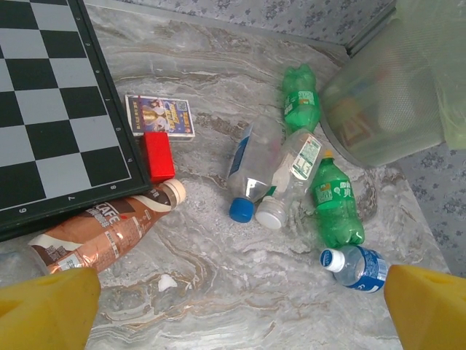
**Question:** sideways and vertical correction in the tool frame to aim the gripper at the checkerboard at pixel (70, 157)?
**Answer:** left: 17.3 cm, then down: 3.6 cm

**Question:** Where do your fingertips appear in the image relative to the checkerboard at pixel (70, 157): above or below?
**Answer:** below

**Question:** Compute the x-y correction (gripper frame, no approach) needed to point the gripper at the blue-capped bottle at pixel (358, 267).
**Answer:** right: 16.9 cm, then down: 22.1 cm

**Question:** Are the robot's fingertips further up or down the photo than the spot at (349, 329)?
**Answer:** up

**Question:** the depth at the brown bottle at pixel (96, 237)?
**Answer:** 25.7 cm

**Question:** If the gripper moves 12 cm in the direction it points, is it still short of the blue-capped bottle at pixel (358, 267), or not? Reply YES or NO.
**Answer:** YES

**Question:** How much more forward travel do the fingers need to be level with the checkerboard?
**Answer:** 19.8 cm

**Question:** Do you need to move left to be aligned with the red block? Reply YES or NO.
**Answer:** YES

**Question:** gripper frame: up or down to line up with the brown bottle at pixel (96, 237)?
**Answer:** down

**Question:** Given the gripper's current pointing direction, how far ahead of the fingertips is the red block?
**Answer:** 25.9 cm

